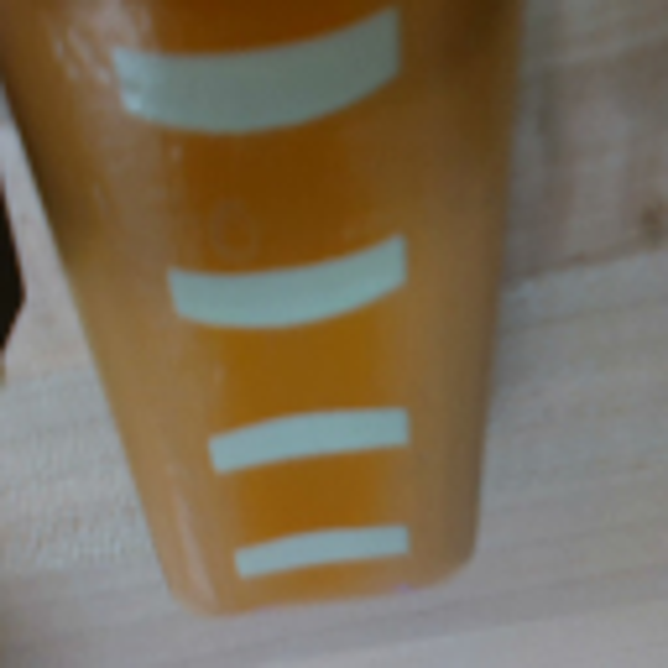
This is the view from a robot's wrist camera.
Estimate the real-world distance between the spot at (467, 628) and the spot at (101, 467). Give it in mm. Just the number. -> 79
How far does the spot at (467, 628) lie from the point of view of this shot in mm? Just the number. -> 137
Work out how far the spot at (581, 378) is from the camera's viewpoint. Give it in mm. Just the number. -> 101
